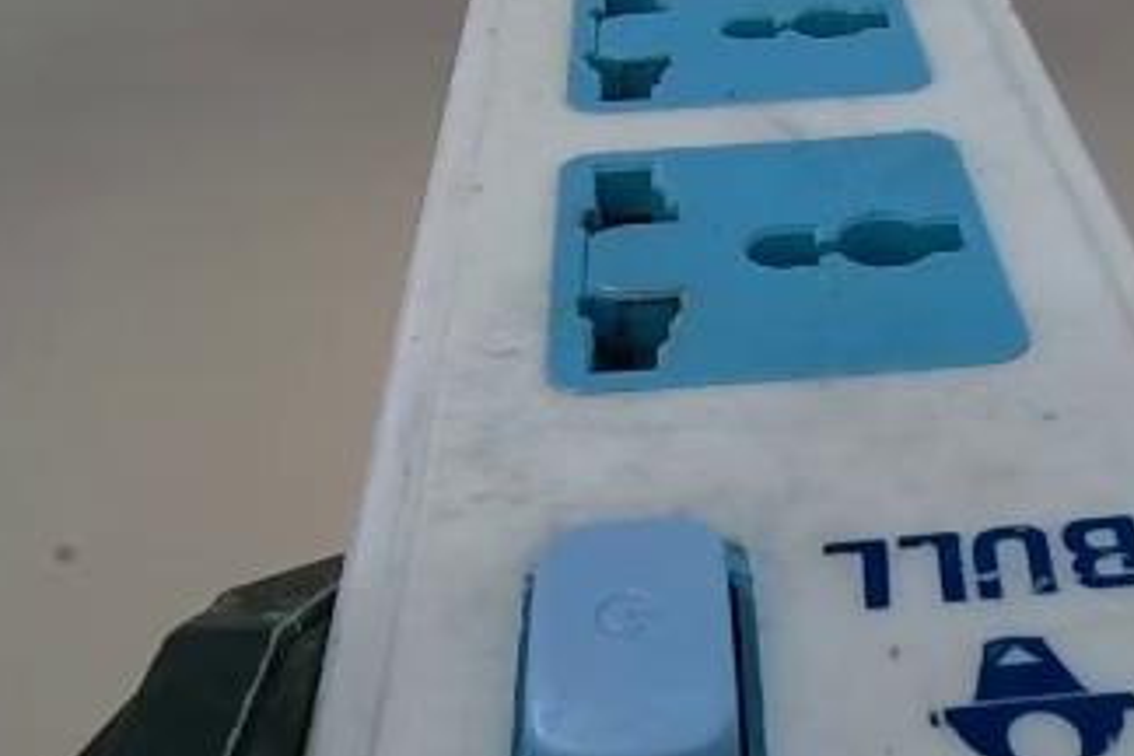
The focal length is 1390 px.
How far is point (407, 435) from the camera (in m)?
0.09
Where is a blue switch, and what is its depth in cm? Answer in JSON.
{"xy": [631, 705], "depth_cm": 6.5}
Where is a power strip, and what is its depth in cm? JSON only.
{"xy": [852, 747], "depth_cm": 6.6}
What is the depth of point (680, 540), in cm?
7.3
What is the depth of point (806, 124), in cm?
11.5
